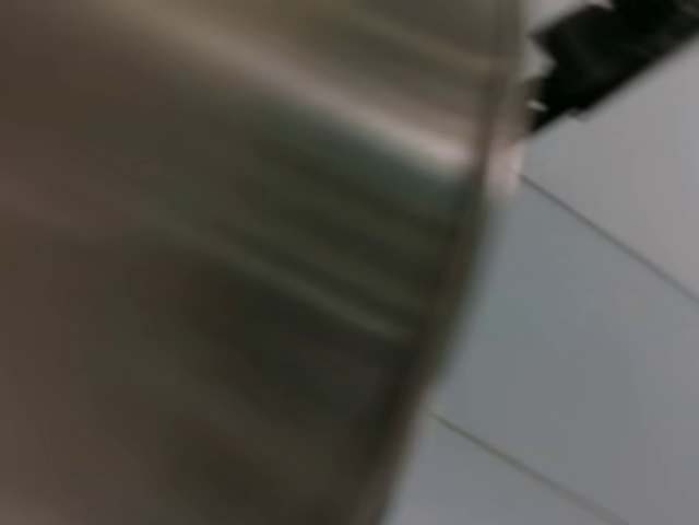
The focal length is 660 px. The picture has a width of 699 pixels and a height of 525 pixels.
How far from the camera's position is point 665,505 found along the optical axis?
65.9cm

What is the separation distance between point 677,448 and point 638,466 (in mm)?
71

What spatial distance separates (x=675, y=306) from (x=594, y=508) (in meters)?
0.333

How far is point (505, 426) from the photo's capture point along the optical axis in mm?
615

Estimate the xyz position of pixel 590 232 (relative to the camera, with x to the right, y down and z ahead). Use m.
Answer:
(0.290, -0.039, 0.828)

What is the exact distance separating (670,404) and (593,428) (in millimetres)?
133

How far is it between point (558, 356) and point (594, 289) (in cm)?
12.8

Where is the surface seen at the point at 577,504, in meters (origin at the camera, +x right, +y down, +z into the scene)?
(0.200, 0.218, 0.607)

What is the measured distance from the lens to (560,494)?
0.604 metres

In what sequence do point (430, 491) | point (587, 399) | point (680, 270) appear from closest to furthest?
point (430, 491) < point (587, 399) < point (680, 270)

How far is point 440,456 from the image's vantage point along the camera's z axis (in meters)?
0.569

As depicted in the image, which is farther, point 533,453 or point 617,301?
point 617,301

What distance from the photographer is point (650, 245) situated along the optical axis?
85.4 centimetres

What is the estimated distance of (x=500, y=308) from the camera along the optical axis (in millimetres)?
690

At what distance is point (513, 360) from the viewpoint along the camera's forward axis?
661mm

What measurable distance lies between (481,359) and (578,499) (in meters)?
0.151

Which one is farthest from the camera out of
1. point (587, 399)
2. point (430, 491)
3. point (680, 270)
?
point (680, 270)

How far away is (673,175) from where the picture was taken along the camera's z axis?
33.72 inches

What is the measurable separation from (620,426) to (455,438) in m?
0.208

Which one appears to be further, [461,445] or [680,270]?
[680,270]

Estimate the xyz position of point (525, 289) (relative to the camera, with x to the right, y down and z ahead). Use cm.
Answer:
(18.4, 2.8, 72.3)

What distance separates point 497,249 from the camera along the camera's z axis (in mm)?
727

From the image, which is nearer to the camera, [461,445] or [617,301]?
[461,445]
